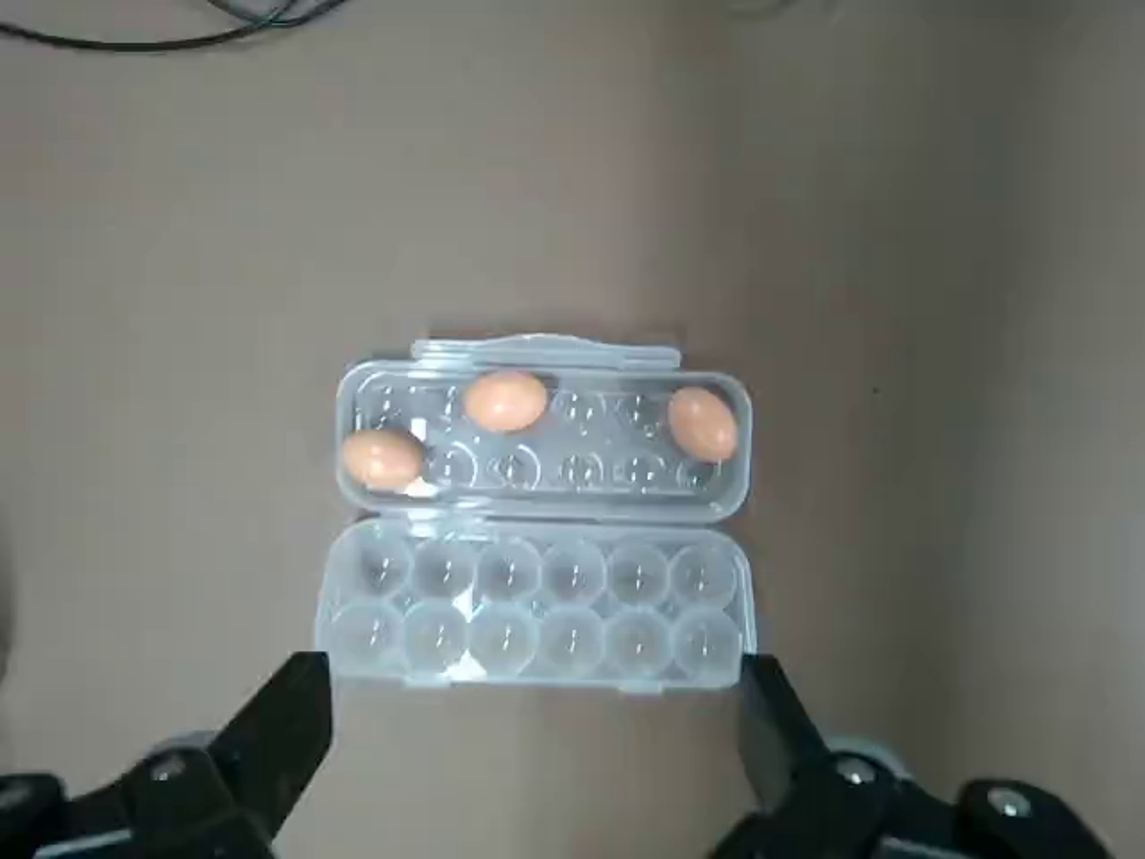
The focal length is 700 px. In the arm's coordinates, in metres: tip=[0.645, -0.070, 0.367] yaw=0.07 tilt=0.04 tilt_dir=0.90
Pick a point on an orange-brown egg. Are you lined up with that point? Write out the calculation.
Orange-brown egg: pixel (380, 457)
Where the gripper would land: (558, 461)
Gap right in the picture ≈ -0.124 m
Gap up in the picture ≈ 0.008 m
Picture right, in the arm's axes = (cos(yaw), sin(yaw)) = (cos(0.07), sin(0.07)) = (0.998, 0.070)
Picture up, in the arm's axes = (-sin(yaw), cos(yaw)) = (-0.070, 0.998)
Move = gap right × picture right + gap up × picture up = -0.124 × (0.998, 0.070) + 0.008 × (-0.070, 0.998) = (-0.124, -0.001) m
Goal = tip + move = (0.645, -0.070) + (-0.124, -0.001) = (0.521, -0.071) m
Length of the move = √((-0.124)² + (-0.001)²) = 0.124 m
Lined up (within 0.02 m)? 0.124 ≥ 0.02, so no
